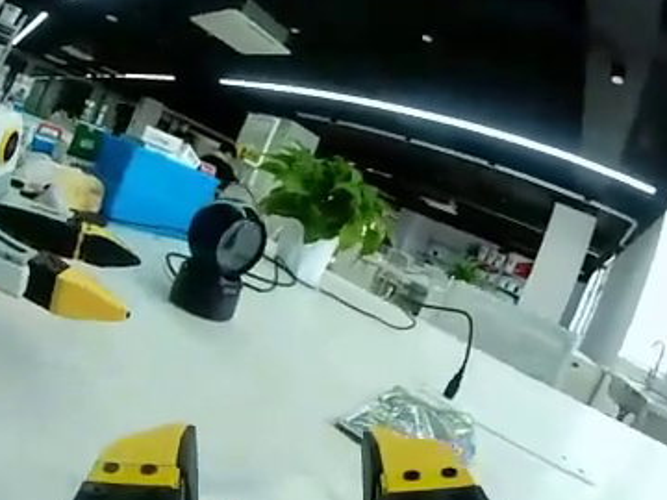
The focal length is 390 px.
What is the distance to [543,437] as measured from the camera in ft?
1.531

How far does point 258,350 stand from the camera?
1.312 ft

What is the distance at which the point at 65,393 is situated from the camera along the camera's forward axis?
18.5 centimetres

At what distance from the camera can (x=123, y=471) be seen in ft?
0.231

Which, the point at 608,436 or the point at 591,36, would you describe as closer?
the point at 608,436

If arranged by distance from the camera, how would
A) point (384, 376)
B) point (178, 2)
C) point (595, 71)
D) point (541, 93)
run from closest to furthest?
point (384, 376), point (595, 71), point (541, 93), point (178, 2)

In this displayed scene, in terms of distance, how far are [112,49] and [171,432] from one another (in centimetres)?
685.6

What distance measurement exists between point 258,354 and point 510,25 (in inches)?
116.54

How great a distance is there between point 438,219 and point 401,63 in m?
2.499

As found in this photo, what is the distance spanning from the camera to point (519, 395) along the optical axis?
2.194 feet

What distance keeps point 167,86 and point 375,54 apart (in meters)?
3.293

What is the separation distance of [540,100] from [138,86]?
546.8 cm

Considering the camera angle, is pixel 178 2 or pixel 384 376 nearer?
pixel 384 376

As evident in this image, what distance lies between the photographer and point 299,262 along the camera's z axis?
0.942 m

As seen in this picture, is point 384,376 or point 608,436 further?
point 608,436

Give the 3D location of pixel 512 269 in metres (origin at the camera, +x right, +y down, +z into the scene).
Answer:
(2.567, 0.283, 5.223)

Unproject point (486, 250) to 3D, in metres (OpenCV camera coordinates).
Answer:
(2.185, 0.019, 5.320)

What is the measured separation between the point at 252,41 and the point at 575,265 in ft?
16.029

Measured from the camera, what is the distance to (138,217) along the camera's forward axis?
64.5cm

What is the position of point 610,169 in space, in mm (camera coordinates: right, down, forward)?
(2863, -796, 3238)

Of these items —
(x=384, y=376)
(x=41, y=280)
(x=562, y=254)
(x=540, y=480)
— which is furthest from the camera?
(x=562, y=254)

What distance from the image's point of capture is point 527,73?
278.3 centimetres

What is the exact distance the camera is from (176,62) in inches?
197.03
